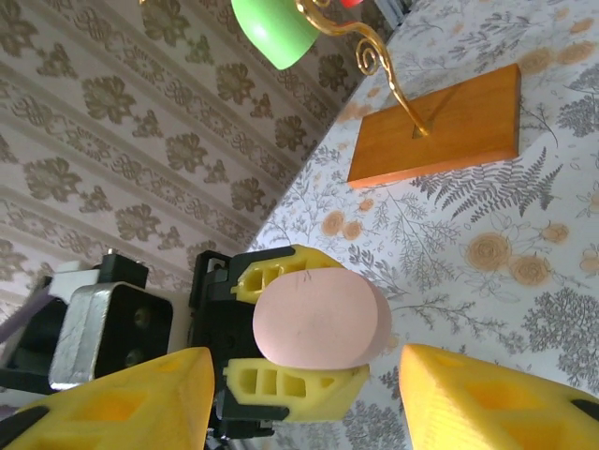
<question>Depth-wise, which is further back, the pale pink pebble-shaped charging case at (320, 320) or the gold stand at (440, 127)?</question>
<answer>The gold stand</answer>
